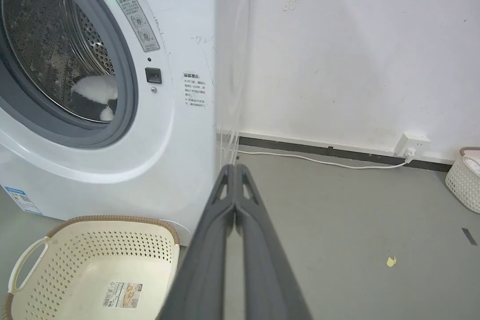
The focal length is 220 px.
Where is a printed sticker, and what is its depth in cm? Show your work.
Pixel: (122, 290)
Endpoints: (106, 293), (140, 295)
Apparent size = √((140 - 106)² + (295 - 293)²) = 34 px
True size ≈ 8.3 cm
Distance from the camera = focal length × true size / apparent size = 220 × 8.3 / 34 = 53.7 cm
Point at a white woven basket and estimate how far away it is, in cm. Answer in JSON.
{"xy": [99, 278], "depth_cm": 52.9}
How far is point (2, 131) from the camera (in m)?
0.458
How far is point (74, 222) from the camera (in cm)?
49.1
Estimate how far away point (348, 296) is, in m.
0.528
